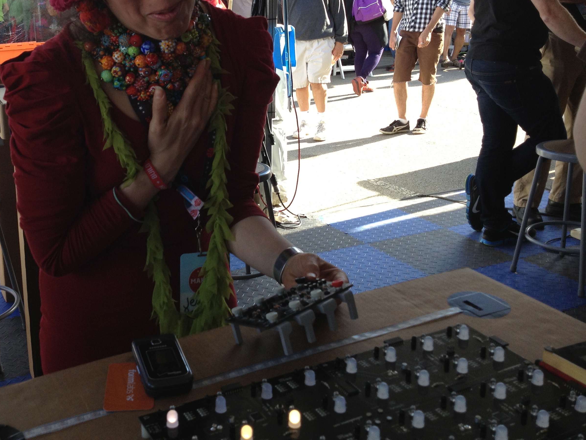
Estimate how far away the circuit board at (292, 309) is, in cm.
93.4
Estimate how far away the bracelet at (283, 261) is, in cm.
105.0
